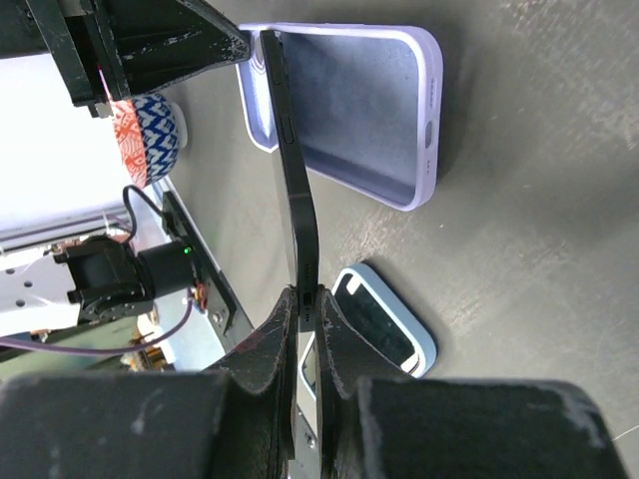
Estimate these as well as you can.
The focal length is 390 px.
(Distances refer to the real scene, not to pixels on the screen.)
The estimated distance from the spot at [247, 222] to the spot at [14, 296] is 227mm.
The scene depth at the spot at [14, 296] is 359mm.
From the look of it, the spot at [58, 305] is 379mm from the camera.
